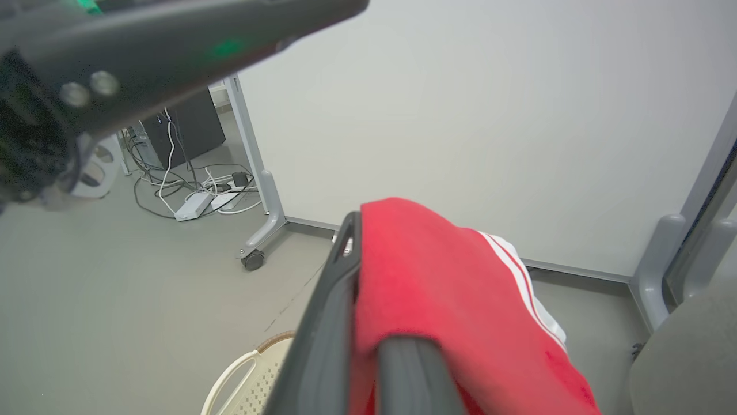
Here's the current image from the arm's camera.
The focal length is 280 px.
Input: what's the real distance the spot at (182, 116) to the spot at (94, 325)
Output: 139 cm
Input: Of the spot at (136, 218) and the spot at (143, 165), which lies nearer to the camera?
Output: the spot at (136, 218)
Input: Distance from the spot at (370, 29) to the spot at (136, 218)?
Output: 129 cm
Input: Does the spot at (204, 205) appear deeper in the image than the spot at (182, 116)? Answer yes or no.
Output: no
